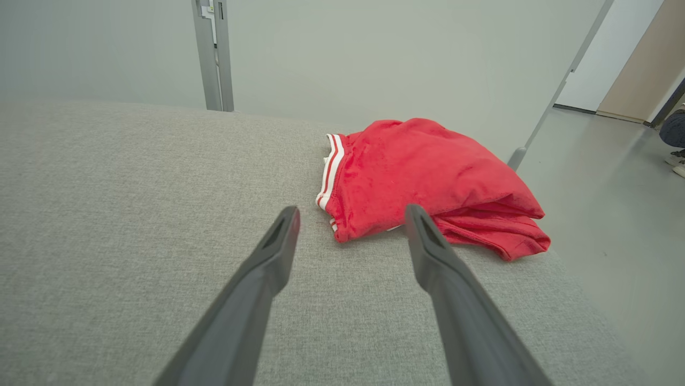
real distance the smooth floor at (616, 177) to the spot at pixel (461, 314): 2334 millimeters.
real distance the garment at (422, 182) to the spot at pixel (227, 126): 283 millimeters.
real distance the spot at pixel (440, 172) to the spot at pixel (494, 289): 114 millimeters.
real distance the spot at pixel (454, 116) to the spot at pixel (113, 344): 884 millimeters.
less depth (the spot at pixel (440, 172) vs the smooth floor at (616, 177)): The spot at pixel (440, 172).
